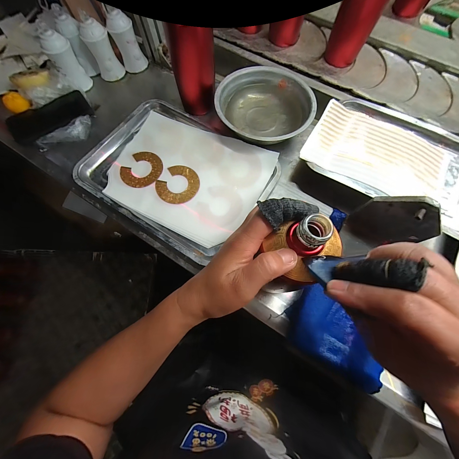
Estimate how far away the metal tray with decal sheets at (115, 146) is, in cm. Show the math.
Endpoints: (130, 114), (264, 200)
Real span ≈ 31.2 cm
Apparent span = sqrt((264 - 130)^2 + (200 - 114)^2) = 159 px
Focal length ≈ 210 px
Depth = focal length * real span / apparent span = 210 * 31.2 / 159 = 41.2 cm
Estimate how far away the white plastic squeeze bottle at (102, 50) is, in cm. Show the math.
Endpoints: (82, 11), (118, 80)
Real span ≈ 17.6 cm
Apparent span = sqrt((118 - 82)^2 + (80 - 11)^2) = 78 px
Depth = focal length * real span / apparent span = 210 * 17.6 / 78 = 47.4 cm
